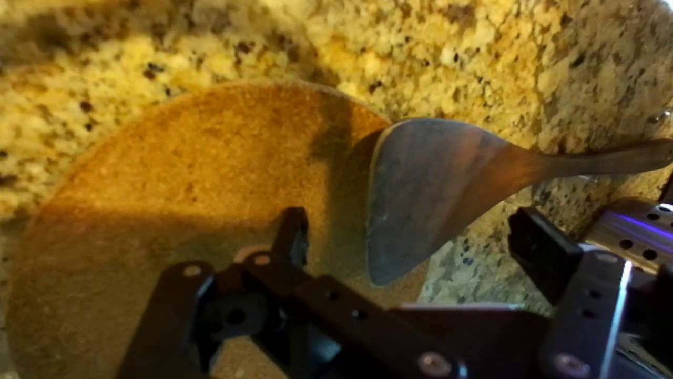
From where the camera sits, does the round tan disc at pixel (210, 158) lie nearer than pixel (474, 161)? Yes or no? yes
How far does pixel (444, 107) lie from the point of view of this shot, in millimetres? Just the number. 189
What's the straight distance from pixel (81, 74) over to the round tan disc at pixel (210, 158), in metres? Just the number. 0.045
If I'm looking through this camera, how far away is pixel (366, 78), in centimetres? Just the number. 16.3
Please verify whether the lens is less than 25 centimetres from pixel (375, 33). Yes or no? yes
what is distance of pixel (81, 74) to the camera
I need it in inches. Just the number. 4.6
